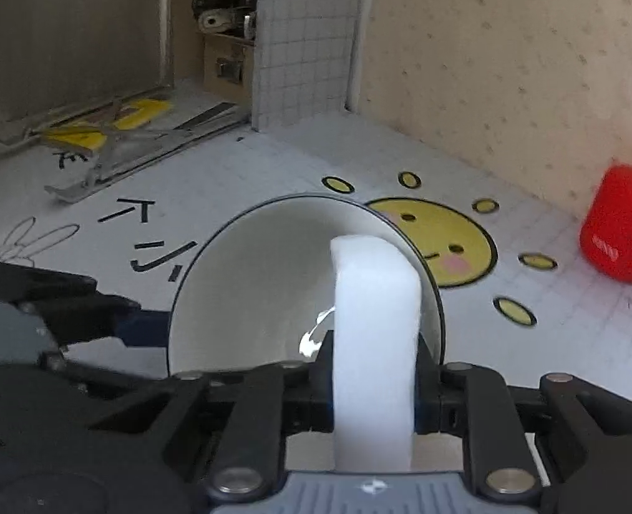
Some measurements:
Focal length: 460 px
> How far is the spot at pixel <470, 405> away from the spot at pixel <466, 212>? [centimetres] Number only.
33.7
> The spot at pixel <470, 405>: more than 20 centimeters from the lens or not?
No.
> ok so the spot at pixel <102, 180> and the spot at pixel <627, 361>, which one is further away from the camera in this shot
spot at pixel <102, 180>
